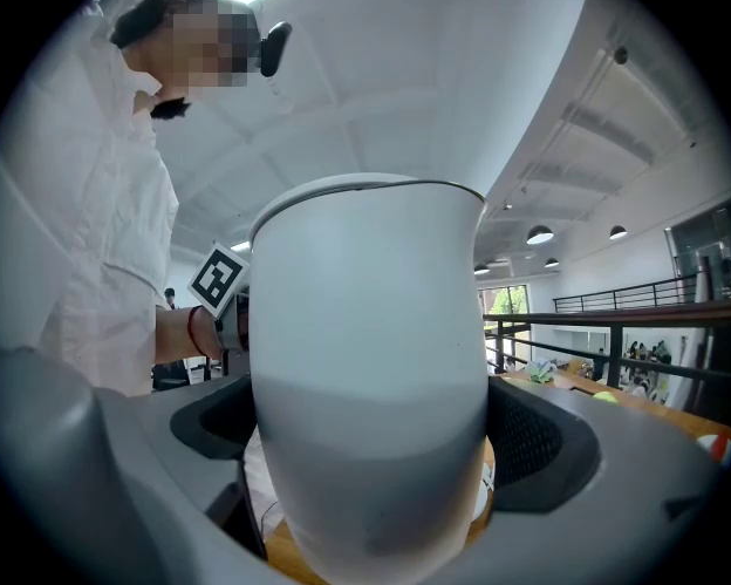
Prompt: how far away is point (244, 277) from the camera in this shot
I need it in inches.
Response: 6.3 inches

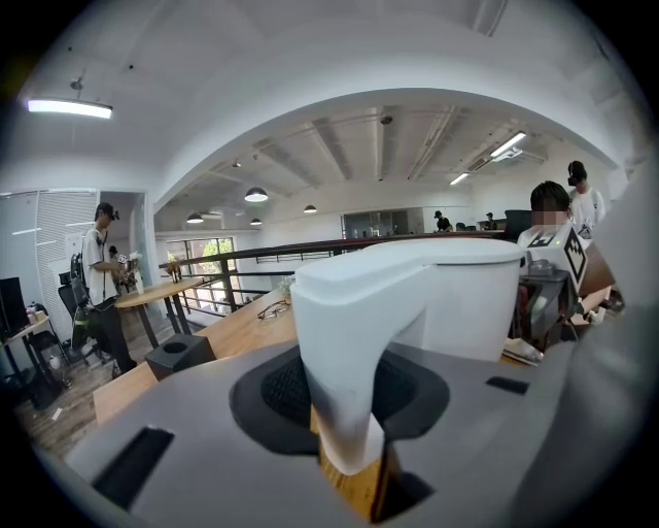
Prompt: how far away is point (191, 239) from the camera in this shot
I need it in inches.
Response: 165.0 inches

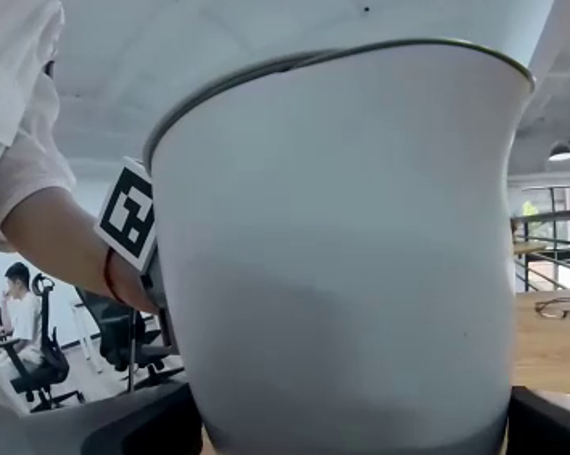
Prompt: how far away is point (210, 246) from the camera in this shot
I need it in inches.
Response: 2.3 inches

